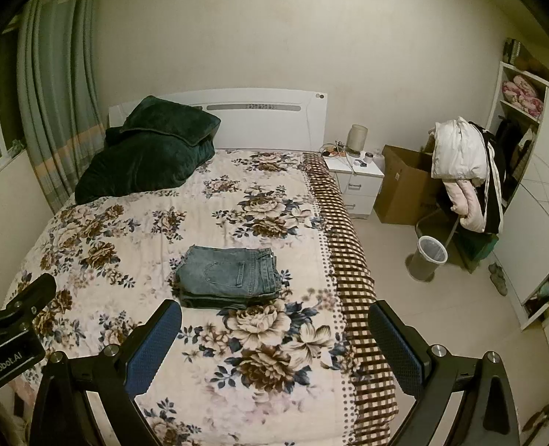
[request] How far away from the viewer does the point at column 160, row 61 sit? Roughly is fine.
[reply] About 1.2 meters.
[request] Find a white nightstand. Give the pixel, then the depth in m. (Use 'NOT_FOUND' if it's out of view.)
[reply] column 357, row 182, 1.6 meters
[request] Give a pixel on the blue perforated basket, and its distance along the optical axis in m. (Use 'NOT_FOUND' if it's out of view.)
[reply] NOT_FOUND
